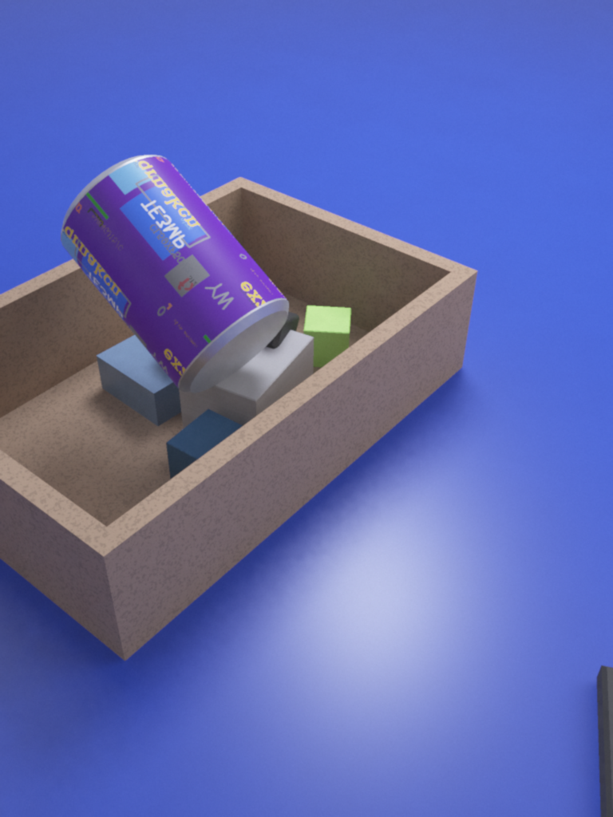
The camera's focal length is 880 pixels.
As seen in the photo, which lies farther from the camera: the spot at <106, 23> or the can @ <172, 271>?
the spot at <106, 23>
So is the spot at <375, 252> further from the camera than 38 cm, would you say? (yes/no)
Yes.
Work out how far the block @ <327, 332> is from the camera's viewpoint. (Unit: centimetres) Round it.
57 cm, roughly.
